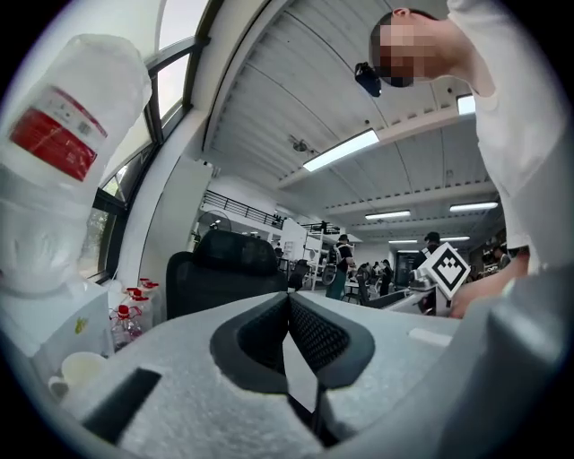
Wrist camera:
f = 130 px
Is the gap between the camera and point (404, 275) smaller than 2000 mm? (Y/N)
N
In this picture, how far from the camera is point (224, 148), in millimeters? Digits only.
2464
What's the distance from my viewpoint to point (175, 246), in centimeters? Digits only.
115.3
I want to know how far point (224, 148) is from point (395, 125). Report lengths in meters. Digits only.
3.017
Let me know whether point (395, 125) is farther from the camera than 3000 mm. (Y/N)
N
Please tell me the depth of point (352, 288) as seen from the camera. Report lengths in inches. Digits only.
141.7
